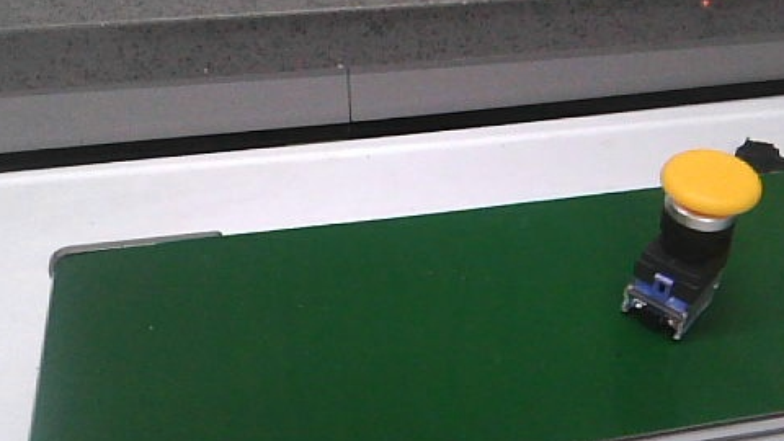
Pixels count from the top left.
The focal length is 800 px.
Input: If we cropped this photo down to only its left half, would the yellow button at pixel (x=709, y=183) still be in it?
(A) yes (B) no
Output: B
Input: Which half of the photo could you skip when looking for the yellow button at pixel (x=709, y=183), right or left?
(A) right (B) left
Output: B
